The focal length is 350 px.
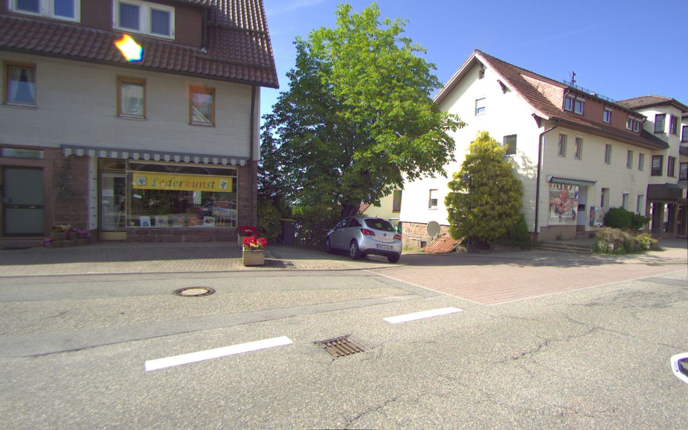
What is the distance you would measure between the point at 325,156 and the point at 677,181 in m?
28.7

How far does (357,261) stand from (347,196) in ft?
16.3

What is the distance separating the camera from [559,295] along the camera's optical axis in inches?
263

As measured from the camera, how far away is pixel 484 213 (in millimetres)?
18525

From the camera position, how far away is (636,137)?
70.4 ft

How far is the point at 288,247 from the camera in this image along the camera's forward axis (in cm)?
1269

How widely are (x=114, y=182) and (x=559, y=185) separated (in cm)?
2340

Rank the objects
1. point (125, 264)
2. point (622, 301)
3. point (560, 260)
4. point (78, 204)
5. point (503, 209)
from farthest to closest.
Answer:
point (503, 209)
point (560, 260)
point (78, 204)
point (125, 264)
point (622, 301)

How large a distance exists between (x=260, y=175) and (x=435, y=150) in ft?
26.1

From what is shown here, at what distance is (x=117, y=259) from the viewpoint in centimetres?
866

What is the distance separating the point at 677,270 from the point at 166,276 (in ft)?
45.0

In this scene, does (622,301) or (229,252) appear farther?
(229,252)

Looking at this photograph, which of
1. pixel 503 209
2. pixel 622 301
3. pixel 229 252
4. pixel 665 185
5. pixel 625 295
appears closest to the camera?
pixel 622 301

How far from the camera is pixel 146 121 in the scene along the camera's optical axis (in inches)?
450

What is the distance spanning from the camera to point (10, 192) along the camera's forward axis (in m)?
10.5

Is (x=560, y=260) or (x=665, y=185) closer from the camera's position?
(x=560, y=260)

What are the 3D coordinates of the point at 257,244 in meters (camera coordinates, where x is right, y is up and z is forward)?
(-2.21, -0.65, 8.77)

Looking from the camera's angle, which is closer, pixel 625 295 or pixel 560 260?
pixel 625 295

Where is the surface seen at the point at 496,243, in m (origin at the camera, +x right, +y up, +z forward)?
(7.80, -1.30, 18.34)

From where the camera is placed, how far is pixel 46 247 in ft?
33.0

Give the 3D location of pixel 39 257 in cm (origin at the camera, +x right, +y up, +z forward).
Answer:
(-744, -93, 854)

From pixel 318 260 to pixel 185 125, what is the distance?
21.6ft

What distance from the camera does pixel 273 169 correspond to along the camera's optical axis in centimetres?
1608
